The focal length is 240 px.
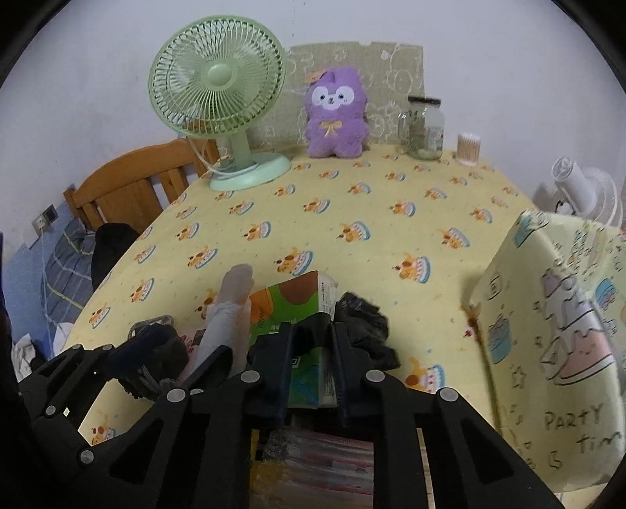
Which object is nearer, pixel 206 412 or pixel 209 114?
pixel 206 412

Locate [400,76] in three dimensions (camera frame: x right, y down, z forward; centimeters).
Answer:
(21.0, -45.7, 40.6)

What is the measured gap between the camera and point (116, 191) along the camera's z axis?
66.9 centimetres

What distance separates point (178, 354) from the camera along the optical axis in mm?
151

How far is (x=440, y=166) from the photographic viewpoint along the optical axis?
1.336 ft

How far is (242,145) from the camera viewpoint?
16.42 inches

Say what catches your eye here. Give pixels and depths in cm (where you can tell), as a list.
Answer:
- desk (353,219): 29.0 cm
- green tissue pack (301,314): 12.9 cm
- white floor fan (587,188)

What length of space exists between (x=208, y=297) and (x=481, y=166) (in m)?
0.587

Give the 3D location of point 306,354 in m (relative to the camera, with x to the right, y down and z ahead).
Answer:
(-0.003, 0.042, 0.115)

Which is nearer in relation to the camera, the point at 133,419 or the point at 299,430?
the point at 299,430

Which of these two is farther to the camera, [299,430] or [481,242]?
[481,242]

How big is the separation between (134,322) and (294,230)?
21.6 centimetres

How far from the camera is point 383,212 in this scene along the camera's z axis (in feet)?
0.965

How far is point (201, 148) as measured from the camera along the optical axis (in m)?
0.558

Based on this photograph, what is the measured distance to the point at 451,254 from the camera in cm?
22.3

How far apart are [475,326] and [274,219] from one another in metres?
0.264

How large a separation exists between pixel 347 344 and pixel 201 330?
140 millimetres

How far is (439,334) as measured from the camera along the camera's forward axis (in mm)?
163
